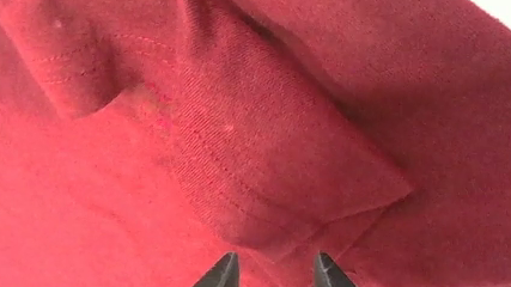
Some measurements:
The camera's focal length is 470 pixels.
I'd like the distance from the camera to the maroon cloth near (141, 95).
Estimated at 181 mm.
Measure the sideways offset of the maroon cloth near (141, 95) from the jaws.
It's 52 mm left.
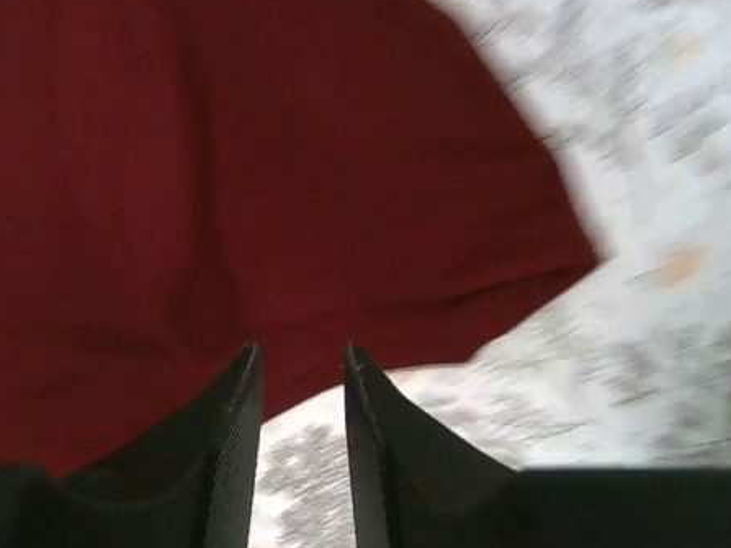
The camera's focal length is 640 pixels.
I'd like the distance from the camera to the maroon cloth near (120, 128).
Estimated at 285 mm.
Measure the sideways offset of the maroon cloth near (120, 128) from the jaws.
It's 83 mm left.
